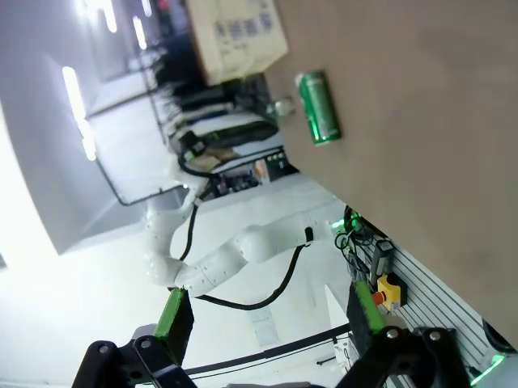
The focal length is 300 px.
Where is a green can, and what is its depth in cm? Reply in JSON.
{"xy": [312, 84], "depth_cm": 49.9}
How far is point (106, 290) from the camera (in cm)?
172.8
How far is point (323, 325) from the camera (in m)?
1.805
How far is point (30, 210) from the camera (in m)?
1.585
